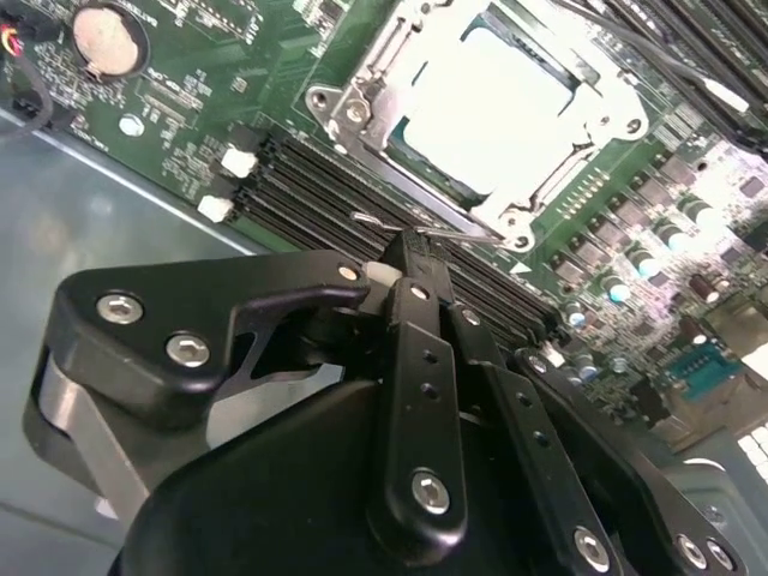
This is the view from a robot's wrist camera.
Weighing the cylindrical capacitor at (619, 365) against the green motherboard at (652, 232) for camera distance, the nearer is the green motherboard.
